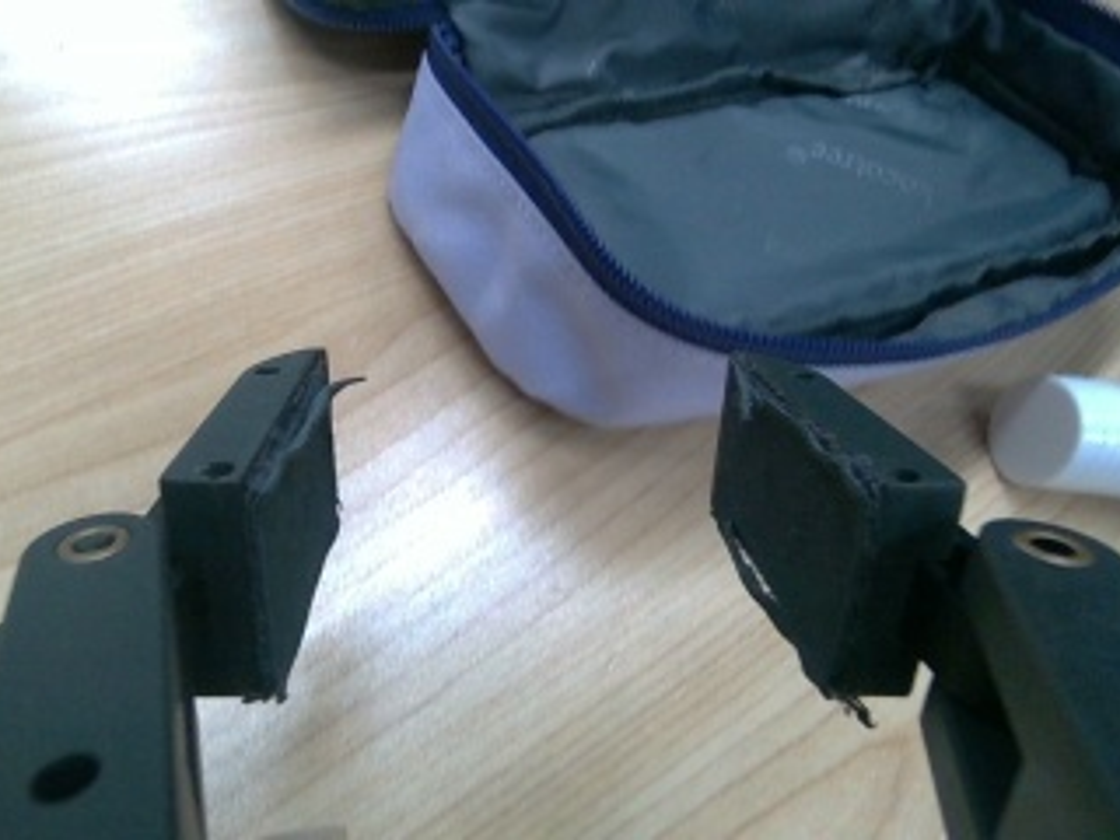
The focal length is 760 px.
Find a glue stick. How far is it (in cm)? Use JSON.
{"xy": [1104, 439], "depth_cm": 16.0}
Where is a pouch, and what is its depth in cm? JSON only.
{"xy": [789, 176], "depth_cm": 22.0}
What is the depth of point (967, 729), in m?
0.06
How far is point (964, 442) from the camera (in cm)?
18.4
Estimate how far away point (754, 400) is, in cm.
8.3
